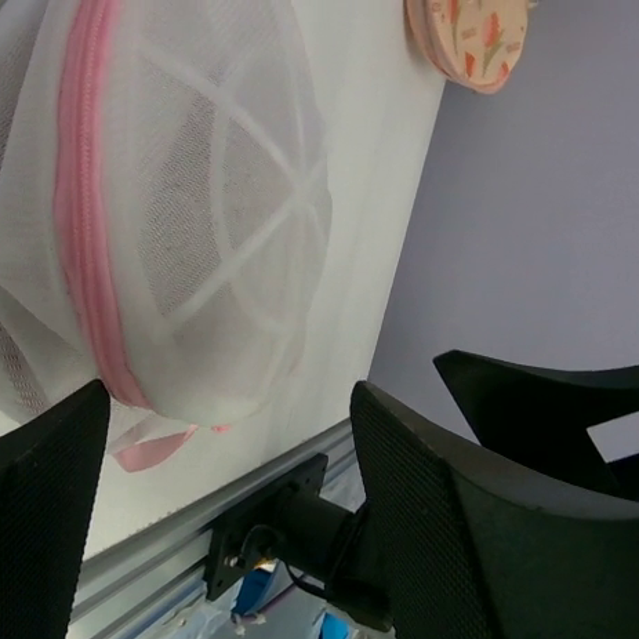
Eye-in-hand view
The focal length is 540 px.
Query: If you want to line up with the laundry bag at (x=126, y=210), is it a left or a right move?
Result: left
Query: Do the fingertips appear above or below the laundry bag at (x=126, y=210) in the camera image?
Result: below
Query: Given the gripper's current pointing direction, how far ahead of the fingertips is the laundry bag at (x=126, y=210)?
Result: around 1.8 cm
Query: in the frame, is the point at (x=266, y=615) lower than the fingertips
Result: yes
